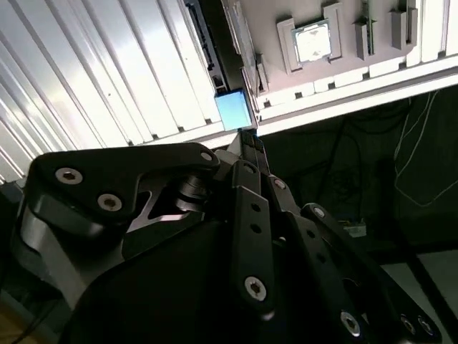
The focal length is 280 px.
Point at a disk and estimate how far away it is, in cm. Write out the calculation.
Position in the image: (232, 109)
Endpoints: (220, 114), (247, 107)
Apparent size = √((247 - 220)² + (114 - 107)²) = 28 px
True size ≈ 2.0 cm
Depth = focal length × true size / apparent size = 280 × 2.0 / 28 = 20.0 cm
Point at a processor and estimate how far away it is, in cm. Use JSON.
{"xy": [313, 41], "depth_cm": 29.5}
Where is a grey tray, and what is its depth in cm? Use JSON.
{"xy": [335, 71], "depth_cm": 32.1}
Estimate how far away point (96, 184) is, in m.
0.075
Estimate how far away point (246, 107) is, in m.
0.196
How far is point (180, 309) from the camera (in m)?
0.061
